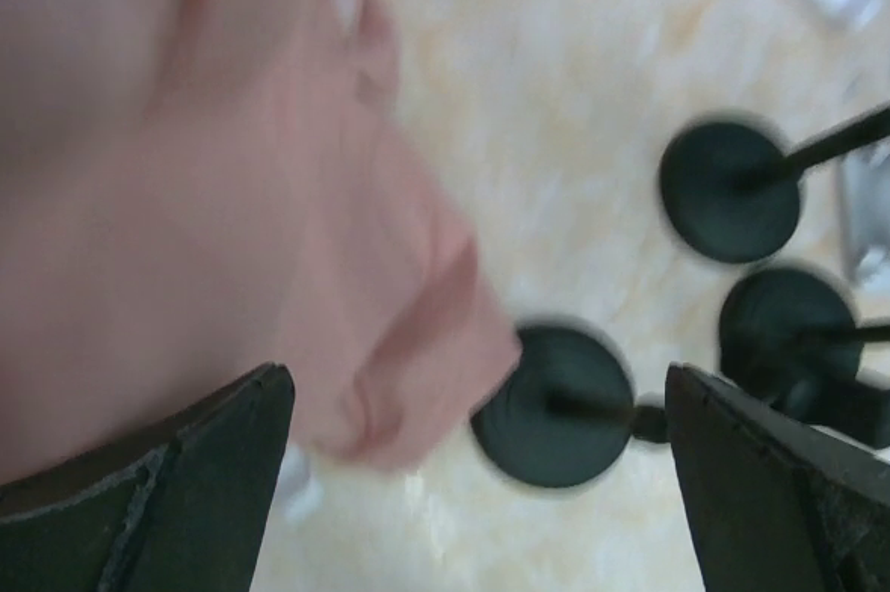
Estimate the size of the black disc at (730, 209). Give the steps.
True span ≈ 10.1 cm
Endpoints: (730, 121), (730, 263)
Span in the image = 263 - 121 = 142 px
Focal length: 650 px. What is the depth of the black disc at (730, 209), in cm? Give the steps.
Distance from the camera = focal length × true span / span in the image = 650 × 10.1 / 142 = 46.2 cm
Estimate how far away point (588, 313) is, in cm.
44.2
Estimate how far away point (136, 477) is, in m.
0.084
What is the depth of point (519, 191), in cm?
44.0
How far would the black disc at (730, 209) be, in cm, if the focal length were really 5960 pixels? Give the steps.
Distance from the camera = focal length × true span / span in the image = 5960 × 10.1 / 142 = 423.9 cm
